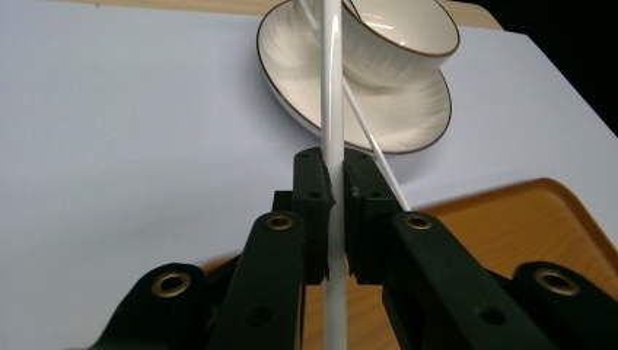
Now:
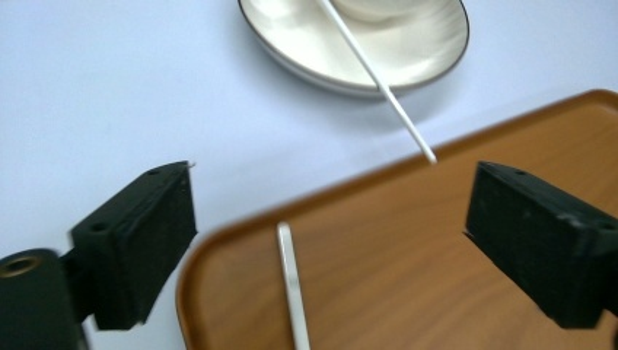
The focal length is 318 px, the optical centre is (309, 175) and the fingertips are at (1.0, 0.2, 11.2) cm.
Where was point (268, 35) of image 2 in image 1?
[276, 80]
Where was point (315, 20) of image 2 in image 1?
[320, 76]
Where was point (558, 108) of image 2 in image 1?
[517, 190]
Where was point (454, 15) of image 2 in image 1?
[439, 94]
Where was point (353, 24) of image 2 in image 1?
[353, 84]
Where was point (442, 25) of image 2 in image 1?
[429, 101]
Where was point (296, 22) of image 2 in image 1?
[303, 74]
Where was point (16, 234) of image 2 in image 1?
out of view
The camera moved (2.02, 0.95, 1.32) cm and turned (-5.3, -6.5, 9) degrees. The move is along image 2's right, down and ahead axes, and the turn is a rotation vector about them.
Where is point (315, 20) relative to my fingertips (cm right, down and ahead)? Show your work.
In image 1: (320, 76)
Lens distortion: small
Corrected for the turn = (320, 76) rotated by (5.3, 6.5, -9) degrees = (339, 38)
Shift in x = 339 - 315 = 24 px
Pixels from centre = 339 - 309 = 30 px
Depth = (focal length * move right - pixels from centre * move ahead) / shift = (318 * 2.02 - 30 * 1.32) / 24 = (642.36 - 39.6) / 24 = 602.76 / 24 = 25.1 cm
Right of the camera = (x - centre x) * depth / focal length = (315 - 309) * 25.1 / 318 = 0.5 cm
Down from the camera = (y - centre y) * depth / focal length = (20 - 175) * 25.1 / 318 = -12.2 cm
Offset = (right, down, depth) - fingertips = (0.5, -12.2, 25.1) - (1.0, 0.2, 11.2) = (-0.5, -12.4, 13.9) cm
Between the fingers? no
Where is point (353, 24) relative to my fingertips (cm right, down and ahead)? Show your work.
In image 1: (353, 84)
Lens distortion: small
Corrected for the turn = (353, 84) rotated by (5.3, 6.5, -9) degrees = (374, 40)
Shift in x = 374 - 353 = 21 px
Pixels from centre = 374 - 309 = 65 px
Depth = (focal length * move right - pixels from centre * move ahead) / shift = (318 * 2.02 - 65 * 1.32) / 21 = (642.36 - 85.8) / 21 = 556.56 / 21 = 26.5 cm
Right of the camera = (x - centre x) * depth / focal length = (353 - 309) * 26.5 / 318 = 3.7 cm
Down from the camera = (y - centre y) * depth / focal length = (24 - 175) * 26.5 / 318 = -12.6 cm
Offset = (right, down, depth) - fingertips = (3.7, -12.6, 26.5) - (1.0, 0.2, 11.2) = (2.7, -12.8, 15.3) cm
Between the fingers? no
